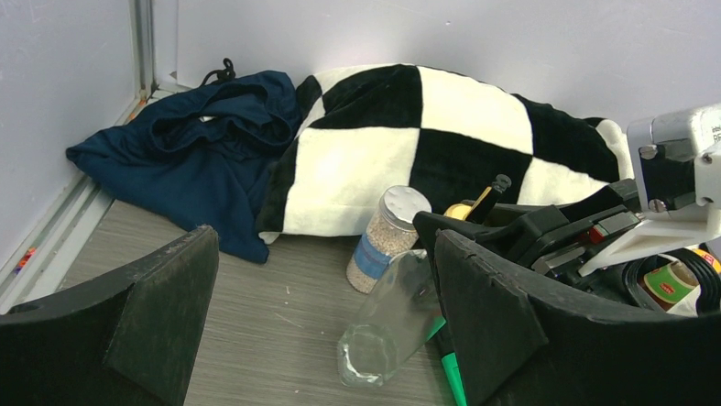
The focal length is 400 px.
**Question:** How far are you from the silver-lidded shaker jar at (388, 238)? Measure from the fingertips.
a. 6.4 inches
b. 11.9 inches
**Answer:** b. 11.9 inches

